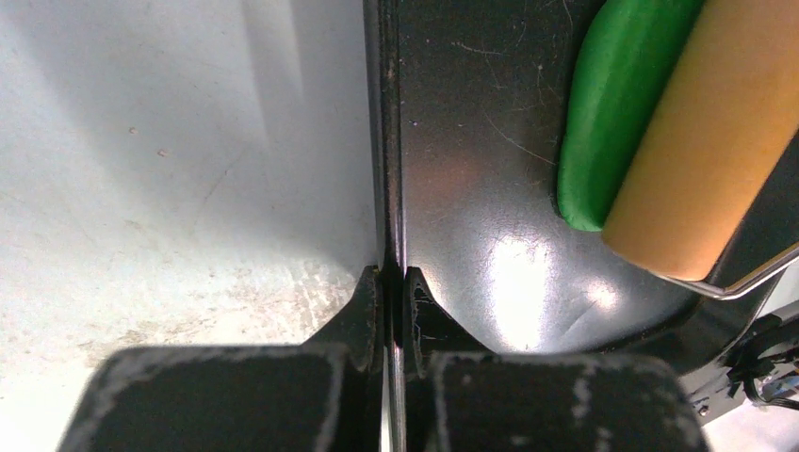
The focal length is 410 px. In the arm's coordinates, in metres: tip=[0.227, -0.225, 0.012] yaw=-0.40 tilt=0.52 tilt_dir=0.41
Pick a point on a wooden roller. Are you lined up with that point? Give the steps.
Wooden roller: pixel (725, 120)
Where the gripper would land: (390, 266)
Error right in the image ≈ 0.102 m
Error up in the image ≈ 0.055 m
Image right, in the arm's axes = (cos(yaw), sin(yaw)) = (cos(-0.40), sin(-0.40)) = (0.921, -0.389)
Image up, in the arm's axes = (-sin(yaw), cos(yaw)) = (0.389, 0.921)
Move = error right · image right + error up · image up = 0.102 · (0.921, -0.389) + 0.055 · (0.389, 0.921) = (0.115, 0.011) m
Goal = tip + move = (0.227, -0.225) + (0.115, 0.011) = (0.342, -0.214) m
Length of the move = √(0.115² + 0.011²) = 0.116 m
Lined up (within 0.02 m)? 0.116 ≥ 0.02, so no
